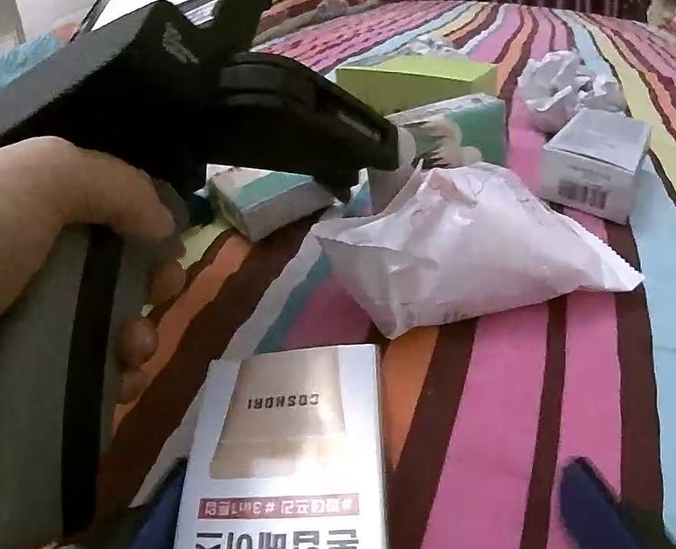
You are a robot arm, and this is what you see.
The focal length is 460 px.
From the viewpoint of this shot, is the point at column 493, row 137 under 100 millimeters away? no
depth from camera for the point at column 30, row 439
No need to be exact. Its depth is about 75 millimeters.
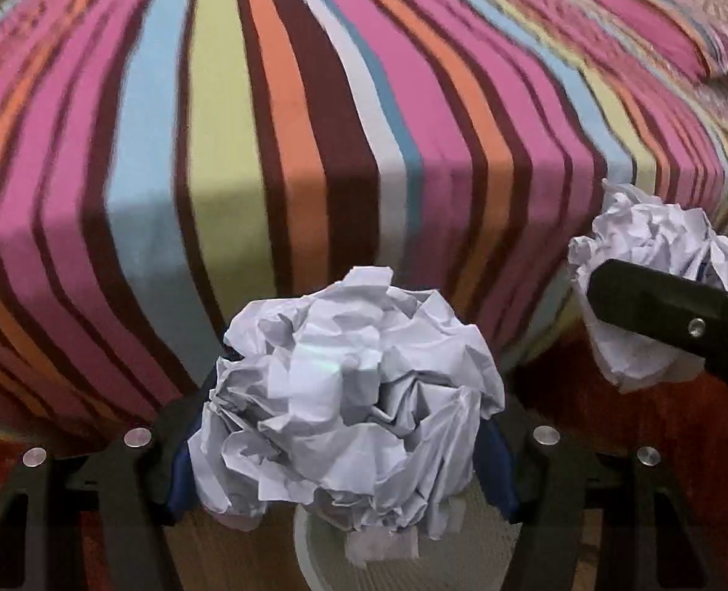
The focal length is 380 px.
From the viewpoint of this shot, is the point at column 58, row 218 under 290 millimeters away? yes
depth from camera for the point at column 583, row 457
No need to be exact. Its depth is about 64 millimeters.
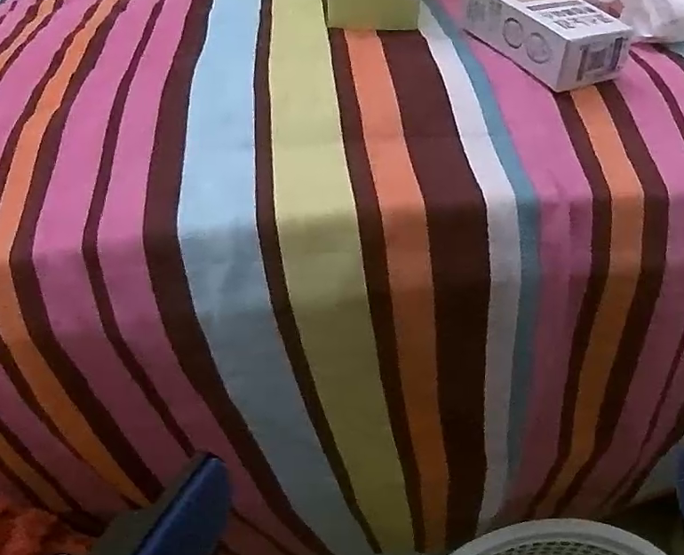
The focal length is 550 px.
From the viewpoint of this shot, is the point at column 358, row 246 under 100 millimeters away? no
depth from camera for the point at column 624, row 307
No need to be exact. Its depth is about 221 millimeters.
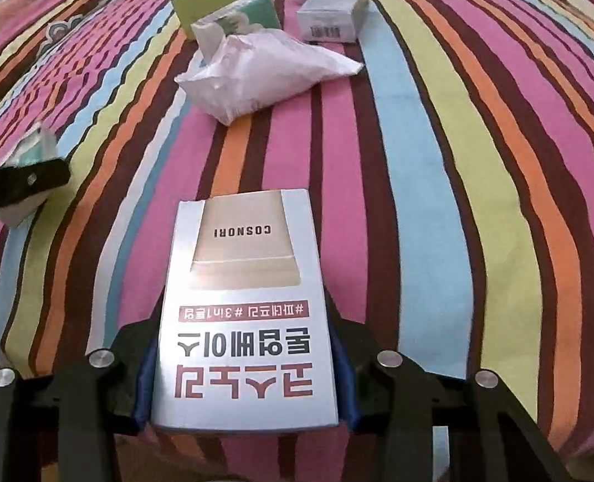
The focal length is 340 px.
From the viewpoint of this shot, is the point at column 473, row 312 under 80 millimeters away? no
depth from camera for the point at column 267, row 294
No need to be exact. Its depth is about 93 millimeters.
